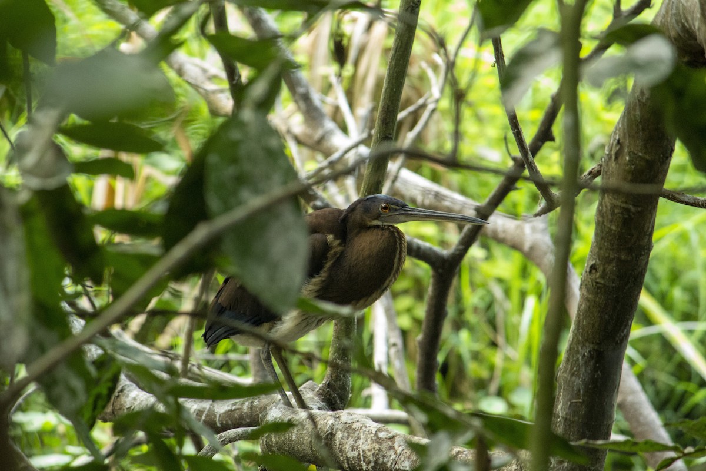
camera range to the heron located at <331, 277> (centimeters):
141.2
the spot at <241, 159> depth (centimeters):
67.1
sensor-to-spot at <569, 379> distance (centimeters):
103.4
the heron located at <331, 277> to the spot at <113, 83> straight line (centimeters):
77.9
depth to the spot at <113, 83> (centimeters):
66.1
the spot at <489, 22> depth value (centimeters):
70.8
